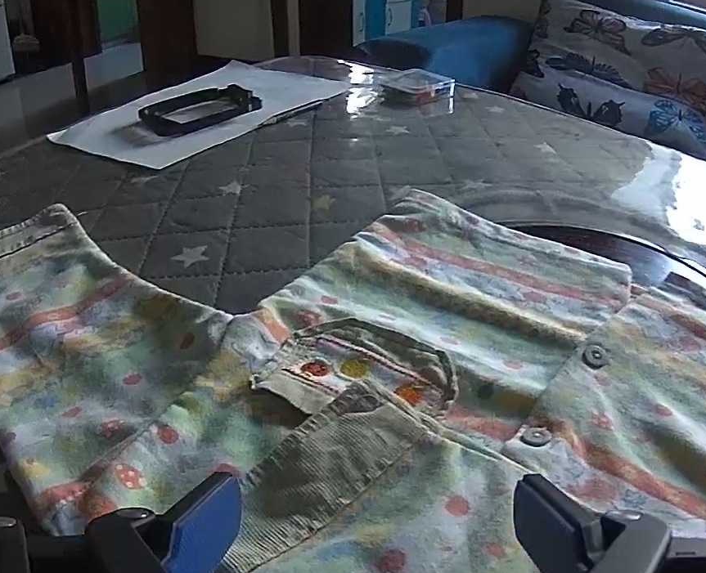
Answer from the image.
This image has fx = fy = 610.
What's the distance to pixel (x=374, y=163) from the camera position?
The camera is separated from pixel (x=374, y=163) by 496 millimetres.
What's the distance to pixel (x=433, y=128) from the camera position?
The camera is separated from pixel (x=433, y=128) by 569 millimetres.
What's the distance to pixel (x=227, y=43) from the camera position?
The camera is separated from pixel (x=227, y=43) by 3015 millimetres.
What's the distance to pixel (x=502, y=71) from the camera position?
The camera is separated from pixel (x=502, y=71) by 1716 millimetres.
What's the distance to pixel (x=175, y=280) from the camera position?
The camera is separated from pixel (x=175, y=280) by 356 millimetres.
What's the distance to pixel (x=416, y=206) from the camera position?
The camera is separated from pixel (x=416, y=206) by 409 millimetres.
